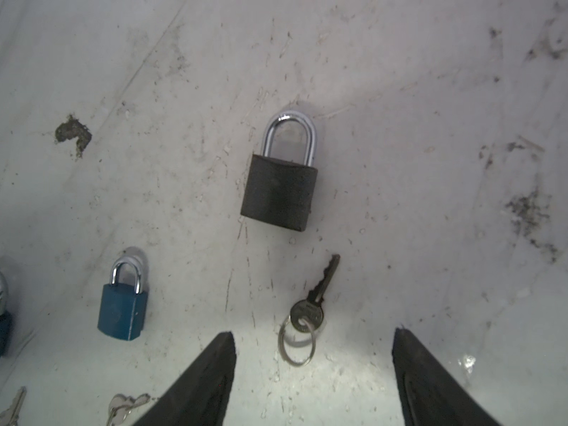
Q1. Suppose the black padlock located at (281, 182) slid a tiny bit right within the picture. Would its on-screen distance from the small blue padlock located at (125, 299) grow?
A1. Yes

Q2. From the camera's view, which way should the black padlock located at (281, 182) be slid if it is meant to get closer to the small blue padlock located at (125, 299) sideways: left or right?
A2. Left

